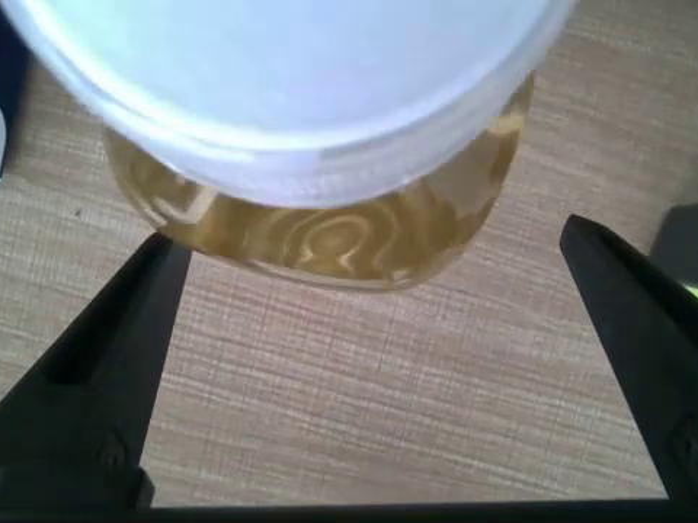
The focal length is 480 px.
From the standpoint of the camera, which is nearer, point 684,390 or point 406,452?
point 684,390

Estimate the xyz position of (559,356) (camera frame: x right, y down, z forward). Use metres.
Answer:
(0.094, 0.042, 0.214)

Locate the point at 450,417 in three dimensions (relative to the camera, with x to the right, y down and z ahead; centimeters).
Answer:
(4.5, 7.0, 21.4)

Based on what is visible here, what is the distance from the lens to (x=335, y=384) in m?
0.211

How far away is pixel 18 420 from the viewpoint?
0.066 meters

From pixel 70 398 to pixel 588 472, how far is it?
0.223 meters

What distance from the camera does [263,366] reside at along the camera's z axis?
21.0 centimetres

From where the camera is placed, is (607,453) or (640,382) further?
(607,453)

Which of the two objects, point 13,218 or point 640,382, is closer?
point 640,382

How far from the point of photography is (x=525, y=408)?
0.704 ft

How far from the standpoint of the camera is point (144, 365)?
9.0 cm

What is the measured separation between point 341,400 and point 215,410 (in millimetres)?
56

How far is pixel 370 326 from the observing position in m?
0.210

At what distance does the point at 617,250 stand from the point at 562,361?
0.126 m

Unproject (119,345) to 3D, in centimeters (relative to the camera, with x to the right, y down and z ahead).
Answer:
(-3.9, 1.4, 8.0)

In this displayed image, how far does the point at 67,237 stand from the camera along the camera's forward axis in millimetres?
205

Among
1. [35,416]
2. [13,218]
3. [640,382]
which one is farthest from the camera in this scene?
[13,218]

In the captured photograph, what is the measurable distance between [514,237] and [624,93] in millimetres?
79

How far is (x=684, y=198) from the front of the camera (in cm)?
21.2

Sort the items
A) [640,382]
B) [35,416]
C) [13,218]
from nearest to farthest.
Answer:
[35,416], [640,382], [13,218]

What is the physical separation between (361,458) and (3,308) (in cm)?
17.3

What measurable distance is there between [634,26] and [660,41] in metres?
0.013

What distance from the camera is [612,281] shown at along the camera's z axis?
9.9cm
